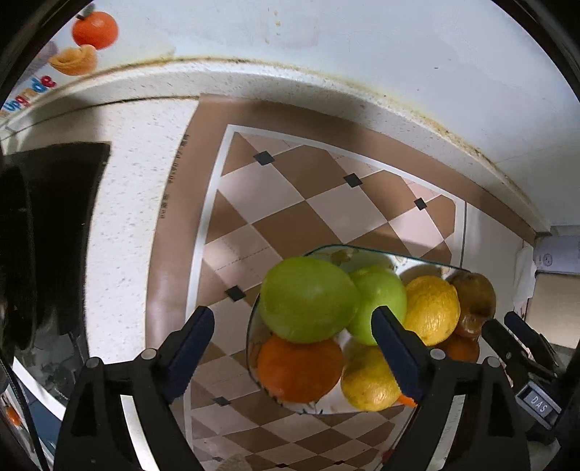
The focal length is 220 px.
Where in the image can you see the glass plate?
(417, 270)

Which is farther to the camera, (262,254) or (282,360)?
(262,254)

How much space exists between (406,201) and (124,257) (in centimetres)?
28.1

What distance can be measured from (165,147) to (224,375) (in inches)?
8.71

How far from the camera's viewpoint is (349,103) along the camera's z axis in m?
0.164

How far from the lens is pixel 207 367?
0.577 feet

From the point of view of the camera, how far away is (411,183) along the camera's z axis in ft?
0.669

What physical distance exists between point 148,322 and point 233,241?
115mm

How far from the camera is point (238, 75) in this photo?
0.144 m

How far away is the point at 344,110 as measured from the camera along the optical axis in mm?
176

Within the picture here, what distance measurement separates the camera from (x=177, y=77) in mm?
141

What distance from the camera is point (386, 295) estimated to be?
13.5cm

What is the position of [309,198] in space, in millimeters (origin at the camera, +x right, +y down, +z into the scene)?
(16, -42, 189)

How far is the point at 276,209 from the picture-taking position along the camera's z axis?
7.27 inches

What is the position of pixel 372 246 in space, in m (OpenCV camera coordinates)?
(0.074, 0.000, 0.197)

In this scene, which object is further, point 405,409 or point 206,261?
point 405,409

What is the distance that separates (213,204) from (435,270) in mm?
211

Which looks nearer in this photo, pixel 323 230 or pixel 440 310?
pixel 440 310
